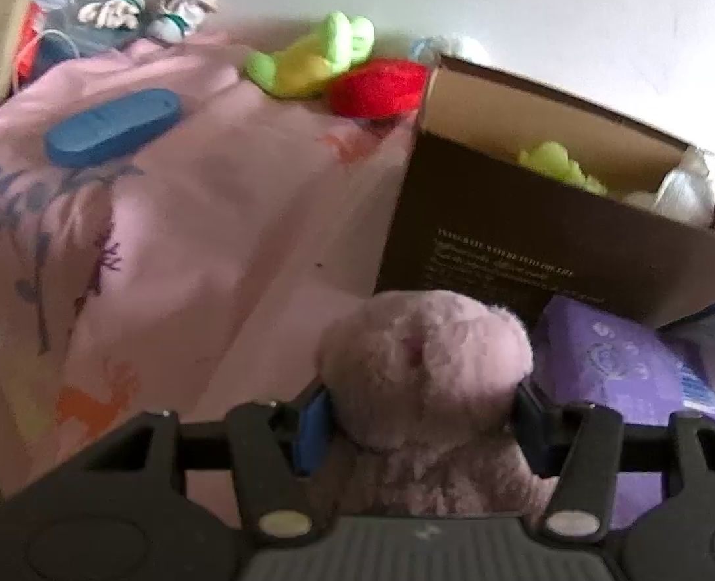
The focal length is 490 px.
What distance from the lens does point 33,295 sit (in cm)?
33.5

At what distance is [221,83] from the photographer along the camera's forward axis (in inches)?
20.08

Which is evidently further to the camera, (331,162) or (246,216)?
(331,162)

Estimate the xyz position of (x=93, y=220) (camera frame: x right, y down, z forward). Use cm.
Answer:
(-19.2, -4.6, 31.3)

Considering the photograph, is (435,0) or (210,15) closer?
(435,0)

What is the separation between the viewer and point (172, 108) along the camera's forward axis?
16.74 inches

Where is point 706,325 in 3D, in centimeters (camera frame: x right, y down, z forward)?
(17.3, 2.0, 20.0)

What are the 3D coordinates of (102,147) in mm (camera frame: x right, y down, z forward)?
(-226, -118, 370)

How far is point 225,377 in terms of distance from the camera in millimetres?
233

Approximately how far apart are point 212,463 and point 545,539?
0.220 ft

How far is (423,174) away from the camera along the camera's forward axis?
0.752ft

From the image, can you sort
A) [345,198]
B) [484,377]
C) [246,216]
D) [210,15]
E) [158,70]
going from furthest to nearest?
[210,15] → [158,70] → [345,198] → [246,216] → [484,377]

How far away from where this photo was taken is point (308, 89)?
1.744 feet

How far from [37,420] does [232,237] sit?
227mm

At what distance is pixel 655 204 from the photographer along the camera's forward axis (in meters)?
0.320

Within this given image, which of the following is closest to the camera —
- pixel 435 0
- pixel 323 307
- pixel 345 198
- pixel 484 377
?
pixel 484 377

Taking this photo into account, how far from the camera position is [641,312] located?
0.245 metres

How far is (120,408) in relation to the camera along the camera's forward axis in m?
0.271

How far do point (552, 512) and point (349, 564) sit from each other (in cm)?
2.9

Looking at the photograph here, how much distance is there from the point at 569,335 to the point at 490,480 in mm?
102

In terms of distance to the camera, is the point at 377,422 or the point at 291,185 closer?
the point at 377,422

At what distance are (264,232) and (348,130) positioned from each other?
219mm

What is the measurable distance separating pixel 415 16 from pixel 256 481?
668 mm
